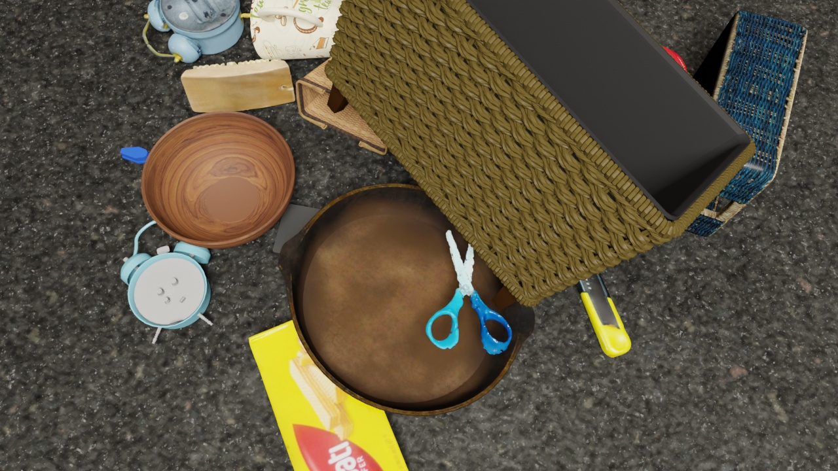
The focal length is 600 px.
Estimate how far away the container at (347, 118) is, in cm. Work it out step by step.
Edges: (322, 62), (382, 154)
True size across the view: about 12.2 cm
Size in pixels = sqrt((382 - 322)^2 + (154 - 62)^2) = 110 px
Distance = focal length * true size / size in pixels = 600 * 12.2 / 110 = 66.5 cm
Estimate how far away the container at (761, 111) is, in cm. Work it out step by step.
Edges: (758, 14), (708, 236)
True size across the view: about 23.6 cm
Size in pixels = sqrt((758 - 708)^2 + (236 - 14)^2) = 228 px
Distance = focal length * true size / size in pixels = 600 * 23.6 / 228 = 62.1 cm
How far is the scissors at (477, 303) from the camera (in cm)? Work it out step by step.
Edges: (450, 229), (450, 348)
True size across the view: about 11.3 cm
Size in pixels = 348 - 229 = 119 px
Distance = focal length * true size / size in pixels = 600 * 11.3 / 119 = 57.0 cm
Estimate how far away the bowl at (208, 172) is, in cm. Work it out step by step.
Edges: (141, 180), (295, 180)
True size across the view: about 15.8 cm
Size in pixels = 295 - 141 = 154 px
Distance = focal length * true size / size in pixels = 600 * 15.8 / 154 = 61.6 cm
